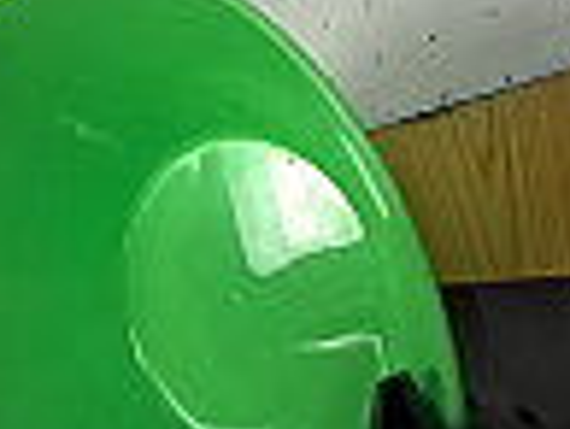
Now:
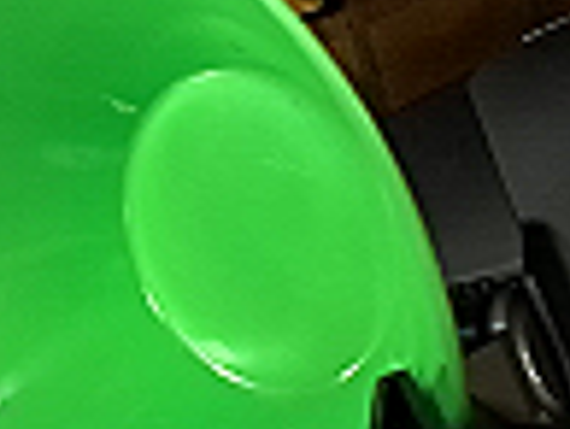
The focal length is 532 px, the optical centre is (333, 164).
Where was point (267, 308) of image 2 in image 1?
out of view
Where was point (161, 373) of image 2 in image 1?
out of view
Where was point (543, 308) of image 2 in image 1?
out of view
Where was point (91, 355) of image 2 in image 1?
out of view
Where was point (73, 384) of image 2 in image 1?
out of view
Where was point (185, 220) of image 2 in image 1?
out of view
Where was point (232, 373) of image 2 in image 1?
out of view
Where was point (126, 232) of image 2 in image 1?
out of view
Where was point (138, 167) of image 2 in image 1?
out of view
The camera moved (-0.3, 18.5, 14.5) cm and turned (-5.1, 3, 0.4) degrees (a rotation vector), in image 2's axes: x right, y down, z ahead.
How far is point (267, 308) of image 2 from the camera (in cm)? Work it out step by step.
In image 1: out of view, so can't triangulate
Depth ≈ 17.3 cm
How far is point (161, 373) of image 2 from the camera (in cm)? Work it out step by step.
In image 1: out of view, so can't triangulate
Depth ≈ 18.4 cm
